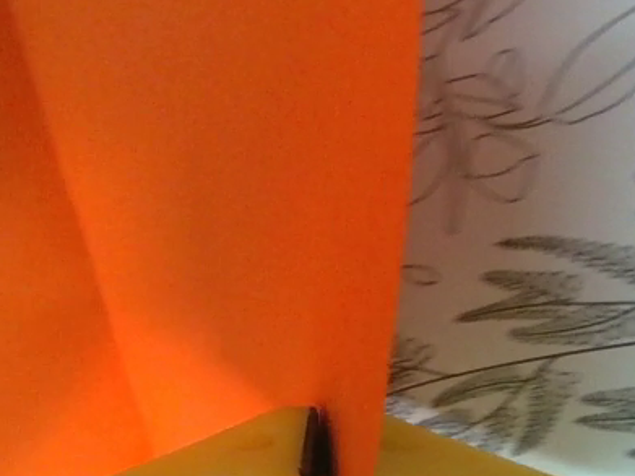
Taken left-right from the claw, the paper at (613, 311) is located 4 cm to the right.
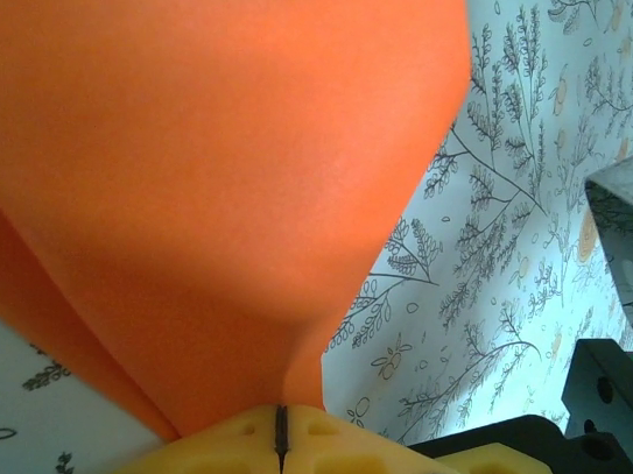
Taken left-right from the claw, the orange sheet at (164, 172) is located 2 cm to the left.
